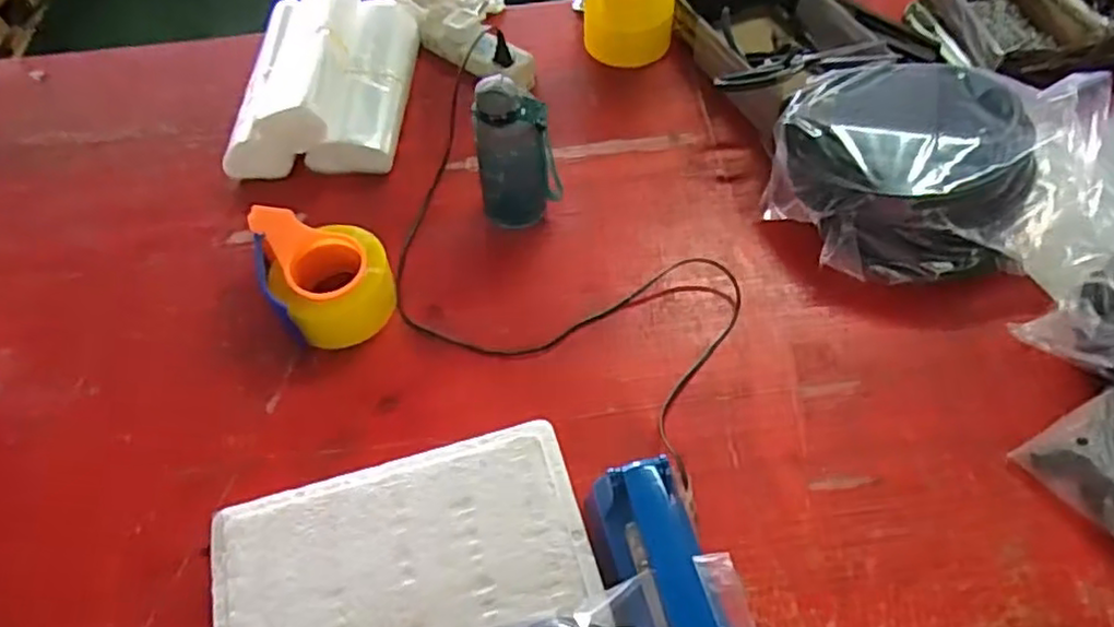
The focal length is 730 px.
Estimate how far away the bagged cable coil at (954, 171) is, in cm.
78.5
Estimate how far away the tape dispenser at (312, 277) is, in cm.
75.7
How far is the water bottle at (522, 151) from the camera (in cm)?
75.9
